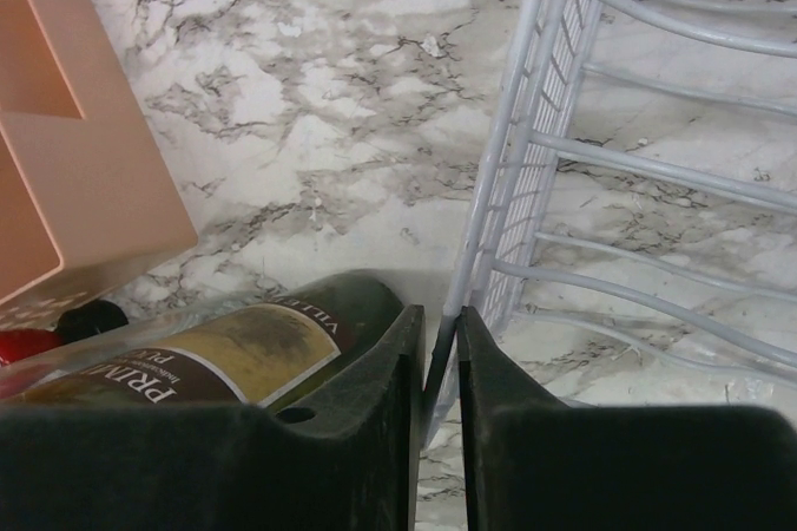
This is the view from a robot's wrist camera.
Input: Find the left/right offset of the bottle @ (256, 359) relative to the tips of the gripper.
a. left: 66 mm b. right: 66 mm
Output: a
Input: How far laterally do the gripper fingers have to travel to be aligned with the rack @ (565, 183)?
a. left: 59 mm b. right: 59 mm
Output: b
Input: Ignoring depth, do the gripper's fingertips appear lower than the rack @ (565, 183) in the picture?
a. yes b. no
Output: a
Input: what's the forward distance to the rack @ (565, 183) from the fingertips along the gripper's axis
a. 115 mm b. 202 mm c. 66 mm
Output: a
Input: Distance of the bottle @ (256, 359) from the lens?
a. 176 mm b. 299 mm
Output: a
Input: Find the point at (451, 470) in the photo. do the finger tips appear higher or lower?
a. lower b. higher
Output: b
